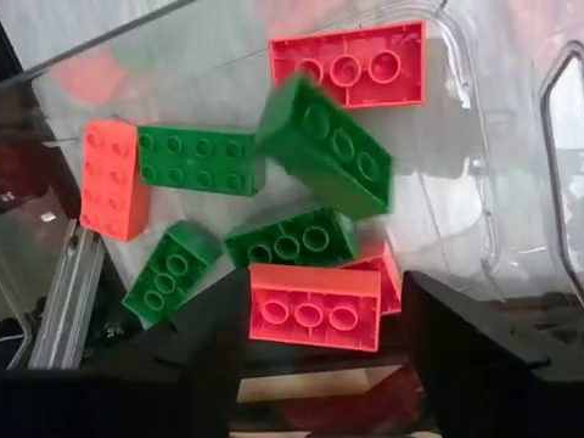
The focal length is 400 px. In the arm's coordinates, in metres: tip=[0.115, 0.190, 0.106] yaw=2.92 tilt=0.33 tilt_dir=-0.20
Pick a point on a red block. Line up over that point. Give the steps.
Red block: at (363, 62)
Going straight down, the gripper lands at: (370, 211)
Error right in the image ≈ -0.010 m
Error up in the image ≈ 0.058 m
Image right, in the arm's axes = (cos(yaw), sin(yaw)) = (cos(2.92), sin(2.92)) = (-0.976, 0.220)
Image up, in the arm's axes = (-sin(yaw), cos(yaw)) = (-0.220, -0.976)
Move = error right · image right + error up · image up = -0.010 · (-0.976, 0.220) + 0.058 · (-0.220, -0.976) = (-0.003, -0.059) m
Goal = tip + move = (0.115, 0.190) + (-0.003, -0.059) = (0.112, 0.131) m
Length of the move = √((-0.003)² + (-0.059)²) = 0.059 m
Already lined up (within 0.02 m)? 0.059 ≥ 0.02, so no
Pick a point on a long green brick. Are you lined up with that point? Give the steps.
Long green brick: at (187, 251)
Going straight down, the gripper lands at: (370, 211)
Error right in the image ≈ -0.101 m
Error up in the image ≈ -0.041 m
Image right, in the arm's axes = (cos(yaw), sin(yaw)) = (cos(2.92), sin(2.92)) = (-0.976, 0.220)
Image up, in the arm's axes = (-sin(yaw), cos(yaw)) = (-0.220, -0.976)
Move = error right · image right + error up · image up = -0.101 · (-0.976, 0.220) + (-0.041) · (-0.220, -0.976) = (0.108, 0.018) m
Goal = tip + move = (0.115, 0.190) + (0.108, 0.018) = (0.223, 0.208) m
Length of the move = √(0.108² + 0.018²) = 0.109 m
Lined up (within 0.02 m)? 0.109 ≥ 0.02, so no
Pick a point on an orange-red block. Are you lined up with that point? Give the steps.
Orange-red block: at (114, 190)
Going straight down, the gripper lands at: (370, 211)
Error right in the image ≈ -0.143 m
Error up in the image ≈ -0.008 m (measured in the arm's xy plane; from this camera angle, the point appears above the landing spot)
Image right, in the arm's axes = (cos(yaw), sin(yaw)) = (cos(2.92), sin(2.92)) = (-0.976, 0.220)
Image up, in the arm's axes = (-sin(yaw), cos(yaw)) = (-0.220, -0.976)
Move = error right · image right + error up · image up = -0.143 · (-0.976, 0.220) + (-0.008) · (-0.220, -0.976) = (0.141, -0.024) m
Goal = tip + move = (0.115, 0.190) + (0.141, -0.024) = (0.256, 0.166) m
Length of the move = √(0.141² + (-0.024)²) = 0.143 m
Lined up (within 0.02 m)? 0.143 ≥ 0.02, so no
